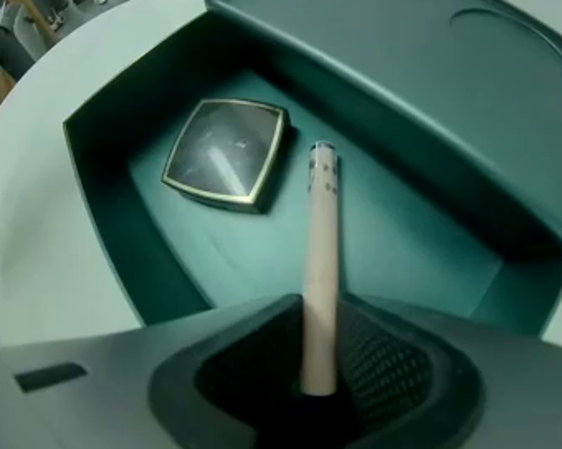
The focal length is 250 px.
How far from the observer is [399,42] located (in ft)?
0.29

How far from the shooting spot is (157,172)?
0.17 metres

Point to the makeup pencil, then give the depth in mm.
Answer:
[319, 248], 128 mm

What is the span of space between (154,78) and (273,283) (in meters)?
0.15

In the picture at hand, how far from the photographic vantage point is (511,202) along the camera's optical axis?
6.8 cm

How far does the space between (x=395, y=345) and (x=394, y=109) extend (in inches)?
3.36

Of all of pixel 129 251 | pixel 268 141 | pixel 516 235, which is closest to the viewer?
pixel 516 235

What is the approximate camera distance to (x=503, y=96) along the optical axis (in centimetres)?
7.2

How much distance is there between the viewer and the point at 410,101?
7.9cm

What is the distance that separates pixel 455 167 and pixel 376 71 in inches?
2.06

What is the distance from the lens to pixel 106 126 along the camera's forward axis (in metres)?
0.15

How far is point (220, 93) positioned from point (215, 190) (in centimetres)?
9.5

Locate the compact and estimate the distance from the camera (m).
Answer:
(223, 154), 0.137 m

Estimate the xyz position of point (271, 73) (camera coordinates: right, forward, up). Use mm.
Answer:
(-9, 162, 110)

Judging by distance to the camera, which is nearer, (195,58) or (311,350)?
(311,350)

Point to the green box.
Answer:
(452, 65)

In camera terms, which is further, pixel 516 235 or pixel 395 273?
pixel 395 273

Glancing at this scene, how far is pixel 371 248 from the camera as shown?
0.428 feet

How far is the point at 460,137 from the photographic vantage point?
7.2 centimetres

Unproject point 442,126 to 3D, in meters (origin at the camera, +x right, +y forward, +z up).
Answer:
(0.059, 0.075, 0.035)
